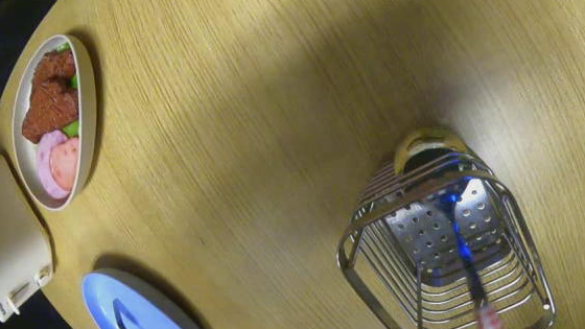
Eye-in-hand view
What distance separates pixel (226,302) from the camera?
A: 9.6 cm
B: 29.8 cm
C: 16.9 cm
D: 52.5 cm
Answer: B: 29.8 cm
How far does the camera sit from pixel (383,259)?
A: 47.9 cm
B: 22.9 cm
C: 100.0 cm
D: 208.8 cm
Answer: B: 22.9 cm
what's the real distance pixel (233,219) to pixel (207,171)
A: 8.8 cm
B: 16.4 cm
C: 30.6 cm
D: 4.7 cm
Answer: D: 4.7 cm
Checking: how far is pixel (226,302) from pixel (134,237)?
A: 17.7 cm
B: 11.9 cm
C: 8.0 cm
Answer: B: 11.9 cm
